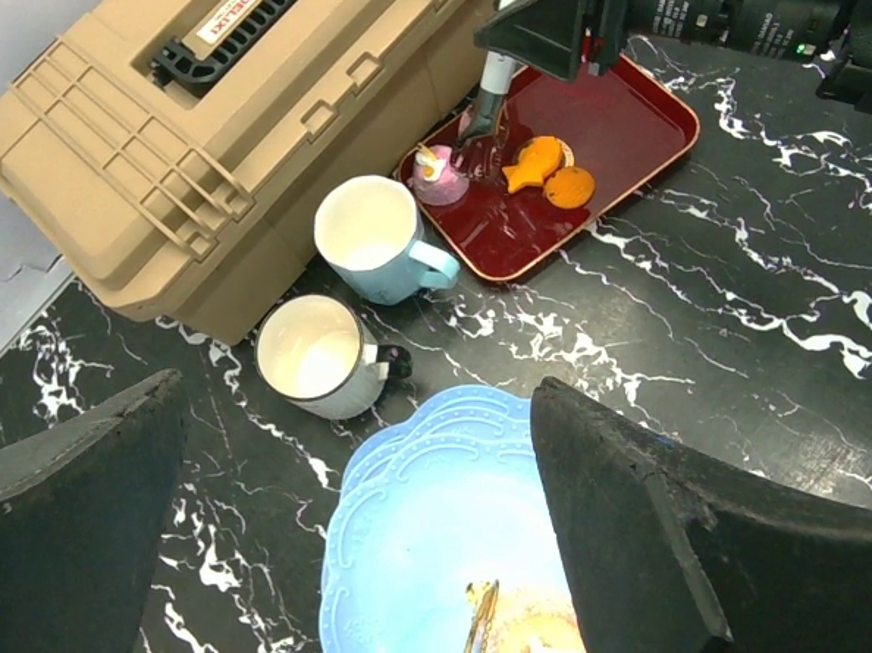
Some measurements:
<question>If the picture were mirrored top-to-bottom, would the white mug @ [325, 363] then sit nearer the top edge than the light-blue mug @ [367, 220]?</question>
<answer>Yes</answer>
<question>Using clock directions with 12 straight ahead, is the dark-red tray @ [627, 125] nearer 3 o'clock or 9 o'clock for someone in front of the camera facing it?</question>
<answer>9 o'clock</answer>
